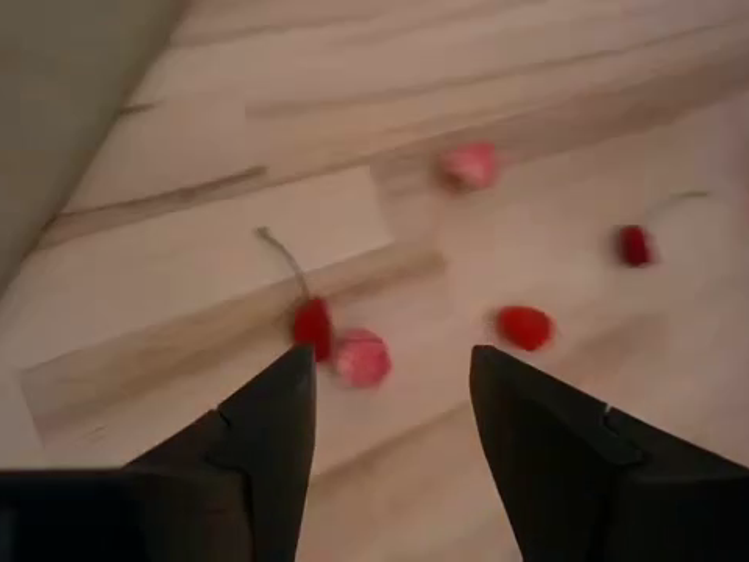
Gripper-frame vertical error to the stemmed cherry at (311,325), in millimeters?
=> The gripper's vertical error to the stemmed cherry at (311,325), expressed in its own frame, is 44 mm down.
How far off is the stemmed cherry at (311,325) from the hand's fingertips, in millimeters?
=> Something like 133 mm.
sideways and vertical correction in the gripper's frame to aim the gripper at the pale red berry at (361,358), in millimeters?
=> It's 4 mm left and 58 mm down in the gripper's frame.
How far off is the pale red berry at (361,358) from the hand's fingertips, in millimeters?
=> Something like 130 mm.
